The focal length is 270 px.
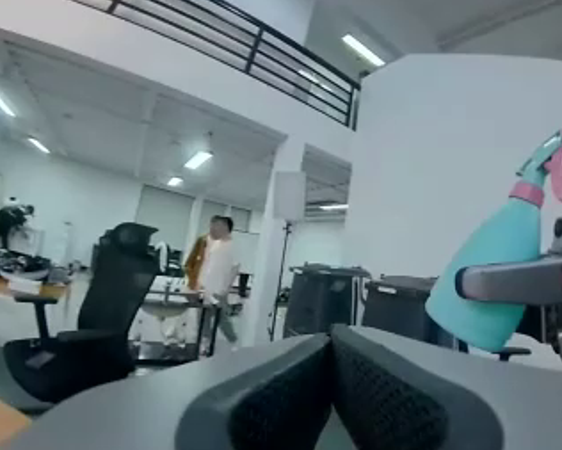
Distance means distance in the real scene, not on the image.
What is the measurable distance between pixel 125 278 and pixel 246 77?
2.027 m

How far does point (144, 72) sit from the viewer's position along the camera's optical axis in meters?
1.898

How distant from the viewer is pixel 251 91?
2.380 meters

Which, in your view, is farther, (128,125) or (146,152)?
(146,152)

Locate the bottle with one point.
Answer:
[504,237]

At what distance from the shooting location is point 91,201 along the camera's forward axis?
219.15 inches

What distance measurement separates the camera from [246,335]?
2.560 m

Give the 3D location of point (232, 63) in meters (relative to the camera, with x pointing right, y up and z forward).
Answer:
(-0.537, 1.620, 2.454)

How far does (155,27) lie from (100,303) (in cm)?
233.7

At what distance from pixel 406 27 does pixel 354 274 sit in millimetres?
4547

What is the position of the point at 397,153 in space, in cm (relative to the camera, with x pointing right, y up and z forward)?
(116.5, 71.4, 247.3)

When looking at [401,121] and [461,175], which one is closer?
[461,175]

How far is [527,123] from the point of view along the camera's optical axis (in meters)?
1.444

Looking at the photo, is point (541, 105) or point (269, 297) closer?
point (541, 105)

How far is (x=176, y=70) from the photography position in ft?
6.640

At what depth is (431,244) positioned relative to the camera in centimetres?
204.5

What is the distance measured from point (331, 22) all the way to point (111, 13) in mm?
3649

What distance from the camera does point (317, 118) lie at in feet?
9.085
